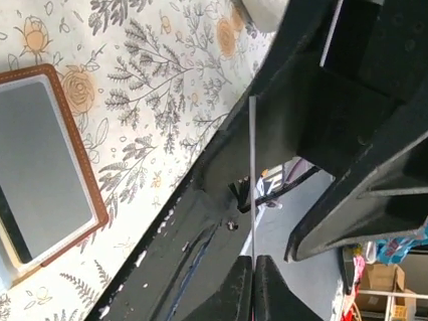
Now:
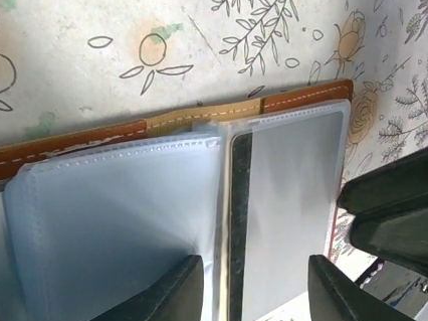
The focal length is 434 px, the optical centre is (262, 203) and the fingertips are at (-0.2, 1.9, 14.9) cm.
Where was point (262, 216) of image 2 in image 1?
[7, 165]
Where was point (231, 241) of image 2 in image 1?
out of view
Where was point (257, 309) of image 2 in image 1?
[42, 241]
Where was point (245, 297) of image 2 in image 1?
[23, 232]
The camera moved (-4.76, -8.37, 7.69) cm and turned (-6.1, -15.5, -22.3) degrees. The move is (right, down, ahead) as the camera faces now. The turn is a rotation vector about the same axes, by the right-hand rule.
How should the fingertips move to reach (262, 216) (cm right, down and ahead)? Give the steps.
Same point in image 1: (7, 165)
Lens distortion: small
Without the rotation = (7, 165) rotated by (6.1, 15.5, 22.3) degrees = (178, 59)
Parallax in y = 59 - 216 = -157 px
Pixels from centre = 59 - 203 = -144 px
Depth = (focal length * move down - pixels from centre * move ahead) / parallax = (434 * (-8.37) - (-144) * 7.69) / (-157) = (-3632.58 - (-1107.36)) / (-157) = -2525.22 / (-157) = 16.1 cm
Right of the camera = (x - centre x) * depth / focal length = (262 - 262) * 16.1 / 434 = 0.0 cm
Down from the camera = (y - centre y) * depth / focal length = (216 - 203) * 16.1 / 434 = 0.5 cm
From the fingertips = (right, down, depth) - fingertips = (0.0, 0.5, 16.1) - (-0.2, 1.9, 14.9) = (0.2, -1.4, 1.2) cm
If I closed now, would that point be between the fingertips? no
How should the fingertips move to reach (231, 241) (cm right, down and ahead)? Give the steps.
Same point in image 1: out of view, so can't triangulate
Depth ≈ 15.3 cm
Right of the camera = (x - centre x) * depth / focal length = (231 - 262) * 15.3 / 434 = -1.1 cm
Down from the camera = (y - centre y) * depth / focal length = (241 - 203) * 15.3 / 434 = 1.3 cm
From the fingertips = (right, down, depth) - fingertips = (-1.1, 1.3, 15.3) - (-0.2, 1.9, 14.9) = (-0.9, -0.6, 0.4) cm
If I closed now, would that point be between the fingertips? maybe
